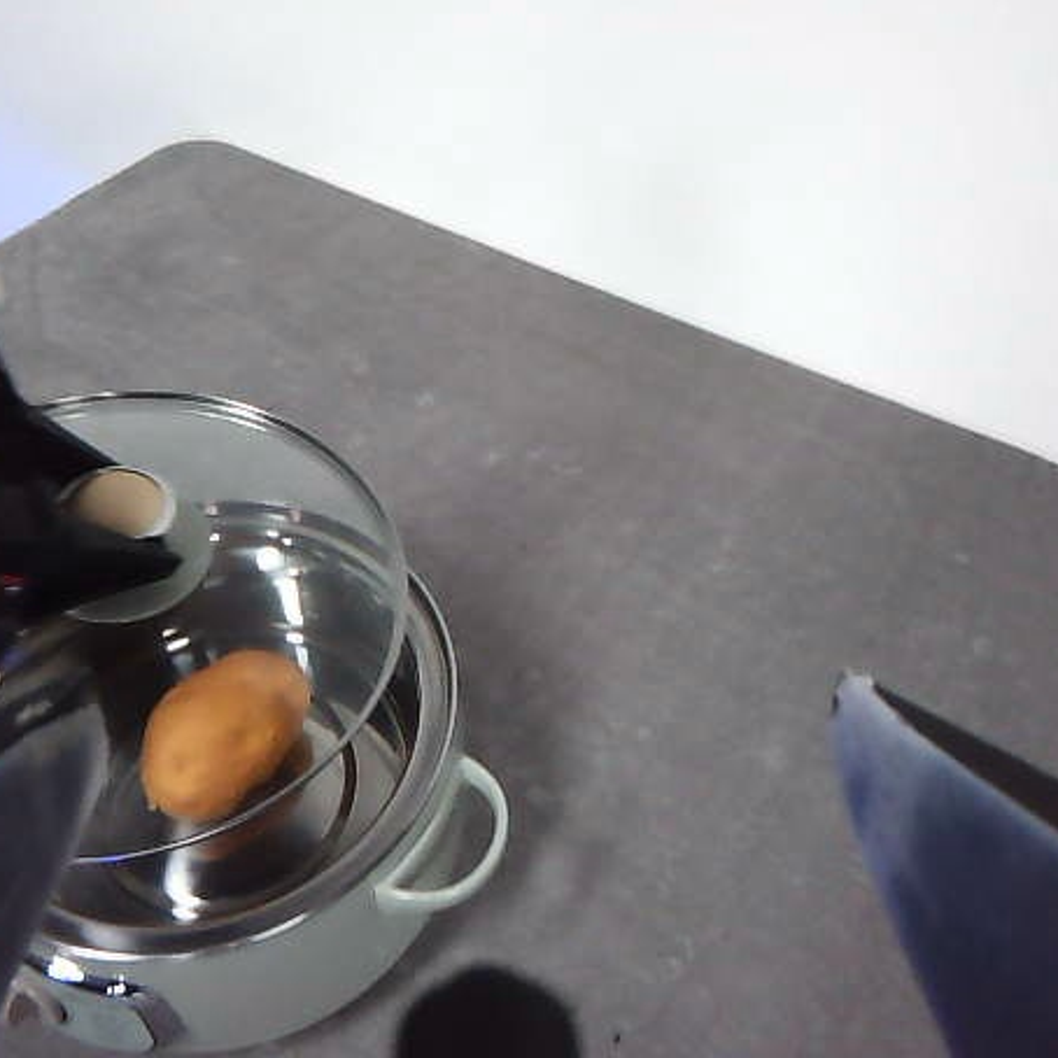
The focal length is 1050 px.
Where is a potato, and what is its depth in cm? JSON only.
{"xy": [222, 730], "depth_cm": 50.5}
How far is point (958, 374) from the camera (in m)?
0.780
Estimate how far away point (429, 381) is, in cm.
83.1
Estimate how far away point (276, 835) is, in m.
0.516
